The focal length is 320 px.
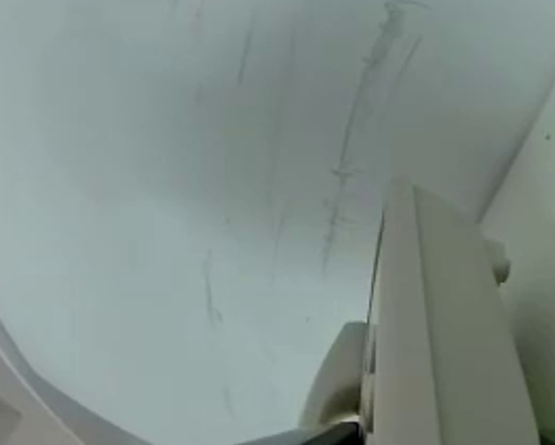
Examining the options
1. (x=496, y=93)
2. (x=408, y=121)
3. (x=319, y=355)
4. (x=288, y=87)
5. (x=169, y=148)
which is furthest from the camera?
(x=319, y=355)

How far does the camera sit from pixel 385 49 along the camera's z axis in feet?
0.789

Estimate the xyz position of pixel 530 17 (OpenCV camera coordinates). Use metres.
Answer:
(0.167, -0.167, 0.171)

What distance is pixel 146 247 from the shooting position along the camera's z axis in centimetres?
50.0

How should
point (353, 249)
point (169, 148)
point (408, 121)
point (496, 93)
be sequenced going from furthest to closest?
point (169, 148)
point (353, 249)
point (408, 121)
point (496, 93)

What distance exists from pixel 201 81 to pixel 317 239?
0.200 meters

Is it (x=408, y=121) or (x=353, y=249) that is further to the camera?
(x=353, y=249)

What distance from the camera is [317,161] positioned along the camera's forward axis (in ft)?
1.027

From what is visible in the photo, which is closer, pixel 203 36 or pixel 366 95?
pixel 366 95

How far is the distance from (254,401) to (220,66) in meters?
0.591

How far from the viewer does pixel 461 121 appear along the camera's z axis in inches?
9.10

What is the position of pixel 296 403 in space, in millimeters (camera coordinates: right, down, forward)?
(14, 337, 564)

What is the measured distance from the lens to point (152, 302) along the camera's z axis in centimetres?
57.3

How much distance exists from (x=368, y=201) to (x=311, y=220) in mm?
68

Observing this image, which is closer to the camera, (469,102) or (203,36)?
(469,102)

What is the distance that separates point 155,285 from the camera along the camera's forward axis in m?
0.542

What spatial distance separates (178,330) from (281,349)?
20.7 centimetres

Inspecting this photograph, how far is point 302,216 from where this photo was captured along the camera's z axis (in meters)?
0.350

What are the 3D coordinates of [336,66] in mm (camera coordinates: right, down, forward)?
(42, -133, 266)

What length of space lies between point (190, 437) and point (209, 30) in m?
1.074

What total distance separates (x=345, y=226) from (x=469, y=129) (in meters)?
0.157

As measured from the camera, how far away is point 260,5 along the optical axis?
0.902 ft

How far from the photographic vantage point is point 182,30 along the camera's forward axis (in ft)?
1.052
